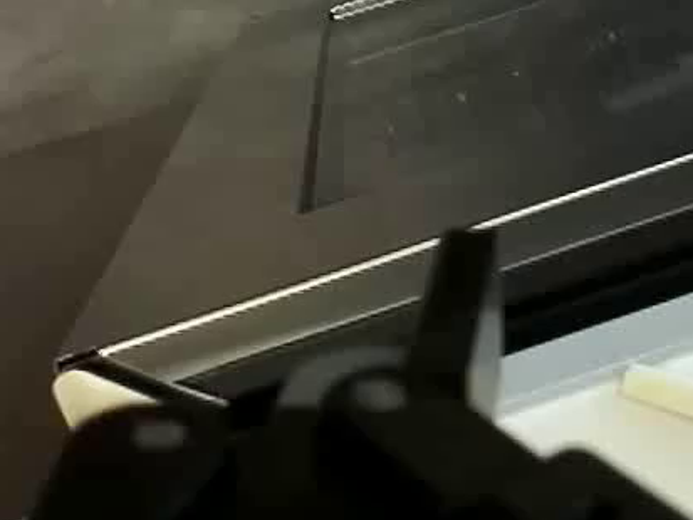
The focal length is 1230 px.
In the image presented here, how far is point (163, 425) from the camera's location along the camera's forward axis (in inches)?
4.46

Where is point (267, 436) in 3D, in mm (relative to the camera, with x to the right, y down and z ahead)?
(-7, 17, 122)

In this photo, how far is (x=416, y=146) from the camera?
520 millimetres

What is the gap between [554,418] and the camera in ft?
1.212

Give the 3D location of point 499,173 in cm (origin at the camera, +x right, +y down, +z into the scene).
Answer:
(5.5, -3.1, 44.5)

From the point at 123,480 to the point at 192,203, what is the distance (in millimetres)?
444

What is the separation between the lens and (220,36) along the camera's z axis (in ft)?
3.868

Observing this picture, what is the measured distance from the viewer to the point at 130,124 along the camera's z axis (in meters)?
1.197

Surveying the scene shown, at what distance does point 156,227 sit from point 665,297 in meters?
0.231

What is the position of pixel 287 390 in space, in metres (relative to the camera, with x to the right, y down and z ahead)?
(-0.015, 0.037, 0.371)

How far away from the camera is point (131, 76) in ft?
3.914

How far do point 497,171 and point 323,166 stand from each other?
11.1 centimetres

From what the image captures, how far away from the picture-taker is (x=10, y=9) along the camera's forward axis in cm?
117.9

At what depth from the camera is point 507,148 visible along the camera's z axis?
1.555ft

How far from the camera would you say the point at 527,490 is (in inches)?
3.72

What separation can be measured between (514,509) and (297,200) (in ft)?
1.350
